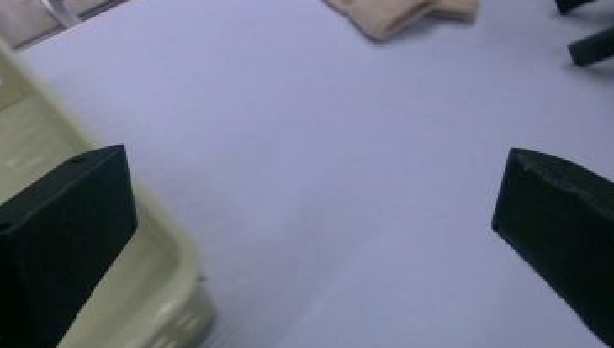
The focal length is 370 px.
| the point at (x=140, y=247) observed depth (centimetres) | 22.2 |
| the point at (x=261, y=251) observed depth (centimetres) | 22.8 |
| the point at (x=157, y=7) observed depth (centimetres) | 38.0 |
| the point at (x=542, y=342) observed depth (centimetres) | 20.0 |
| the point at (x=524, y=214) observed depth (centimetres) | 7.7 |
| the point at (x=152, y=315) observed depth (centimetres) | 12.7 |
